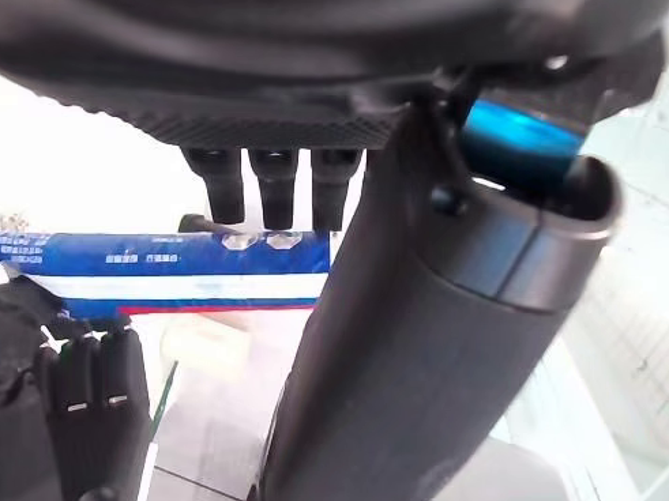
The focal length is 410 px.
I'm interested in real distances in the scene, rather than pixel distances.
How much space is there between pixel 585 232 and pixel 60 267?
0.484 ft

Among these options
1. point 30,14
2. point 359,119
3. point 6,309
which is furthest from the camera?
point 6,309

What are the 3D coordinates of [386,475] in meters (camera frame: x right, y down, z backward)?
(0.008, 0.035, -0.063)

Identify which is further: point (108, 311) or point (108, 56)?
point (108, 311)

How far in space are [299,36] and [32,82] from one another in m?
0.03

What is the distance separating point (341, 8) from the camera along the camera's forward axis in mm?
43

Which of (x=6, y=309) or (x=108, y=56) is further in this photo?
(x=6, y=309)

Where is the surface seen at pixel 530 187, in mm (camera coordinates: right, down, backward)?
(25, -8, -55)

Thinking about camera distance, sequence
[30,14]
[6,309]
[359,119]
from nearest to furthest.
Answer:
[30,14] → [359,119] → [6,309]

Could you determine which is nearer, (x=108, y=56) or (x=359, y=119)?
(x=108, y=56)

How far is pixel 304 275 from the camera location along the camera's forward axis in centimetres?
13.3

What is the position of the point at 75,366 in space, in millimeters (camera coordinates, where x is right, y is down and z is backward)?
(-111, 50, -174)

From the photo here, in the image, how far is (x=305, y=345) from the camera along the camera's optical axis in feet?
0.23

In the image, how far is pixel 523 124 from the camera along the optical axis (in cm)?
5.1

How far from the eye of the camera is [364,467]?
6.2cm

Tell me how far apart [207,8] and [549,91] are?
39 millimetres

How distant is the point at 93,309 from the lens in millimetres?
141

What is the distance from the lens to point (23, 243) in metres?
0.14

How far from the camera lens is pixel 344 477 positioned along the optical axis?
0.06 m

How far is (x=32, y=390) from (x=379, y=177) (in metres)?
0.13

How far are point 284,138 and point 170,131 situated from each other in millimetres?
22

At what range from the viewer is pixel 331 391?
61 mm

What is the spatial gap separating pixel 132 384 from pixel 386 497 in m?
0.15
